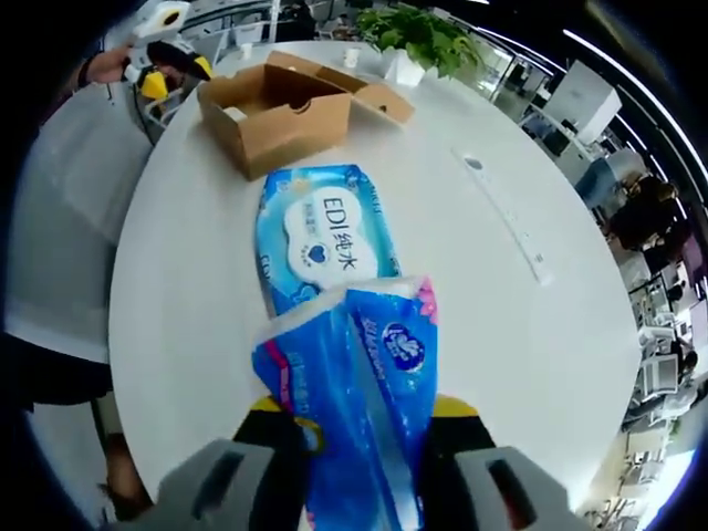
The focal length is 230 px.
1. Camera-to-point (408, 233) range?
25.8 cm
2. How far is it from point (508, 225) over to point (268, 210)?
34.0 cm
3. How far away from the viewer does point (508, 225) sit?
31.1 cm
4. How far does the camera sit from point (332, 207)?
20.5 cm
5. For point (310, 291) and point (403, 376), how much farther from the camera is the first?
9.7 cm
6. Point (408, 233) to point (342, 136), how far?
18.3 cm
